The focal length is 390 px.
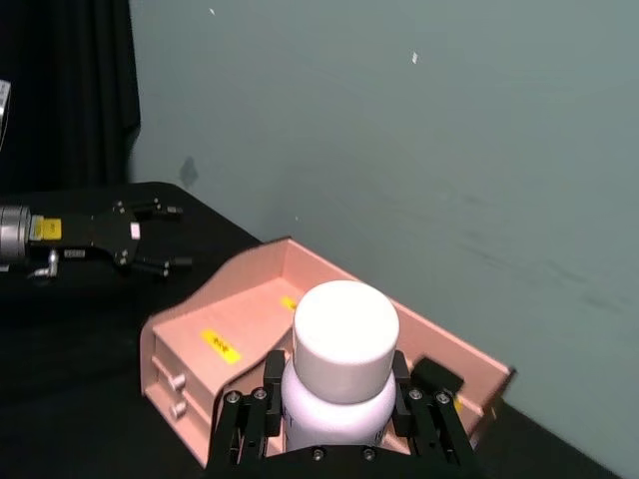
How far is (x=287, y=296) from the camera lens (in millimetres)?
456

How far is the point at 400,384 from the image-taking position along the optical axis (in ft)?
0.476

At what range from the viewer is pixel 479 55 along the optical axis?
437 mm

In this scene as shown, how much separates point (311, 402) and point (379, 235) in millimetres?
464

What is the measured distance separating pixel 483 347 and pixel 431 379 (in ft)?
0.862

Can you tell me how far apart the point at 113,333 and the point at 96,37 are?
746mm

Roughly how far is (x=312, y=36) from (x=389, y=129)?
0.193 m

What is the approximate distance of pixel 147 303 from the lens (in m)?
0.522

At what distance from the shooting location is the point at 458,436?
0.121m

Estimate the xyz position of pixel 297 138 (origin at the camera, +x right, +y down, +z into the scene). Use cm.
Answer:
(-3.3, -16.7, 64.6)

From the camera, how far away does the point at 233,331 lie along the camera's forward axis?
0.385 meters

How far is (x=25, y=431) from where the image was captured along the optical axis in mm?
340

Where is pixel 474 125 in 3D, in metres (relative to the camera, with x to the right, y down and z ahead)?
(0.185, -0.134, 0.458)

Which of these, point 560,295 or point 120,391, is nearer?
point 120,391

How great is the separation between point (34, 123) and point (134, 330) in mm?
755

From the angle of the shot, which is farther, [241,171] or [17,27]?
[17,27]

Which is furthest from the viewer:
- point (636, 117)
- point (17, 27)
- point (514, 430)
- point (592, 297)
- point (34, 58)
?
point (34, 58)

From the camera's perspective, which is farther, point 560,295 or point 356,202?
point 356,202

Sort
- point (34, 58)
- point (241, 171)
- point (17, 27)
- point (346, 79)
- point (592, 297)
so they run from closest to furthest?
point (592, 297) → point (346, 79) → point (241, 171) → point (17, 27) → point (34, 58)

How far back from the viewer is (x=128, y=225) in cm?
41.6

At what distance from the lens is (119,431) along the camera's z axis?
355 millimetres

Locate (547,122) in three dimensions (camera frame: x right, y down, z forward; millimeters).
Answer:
(242, -123, 408)

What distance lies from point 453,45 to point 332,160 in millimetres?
229
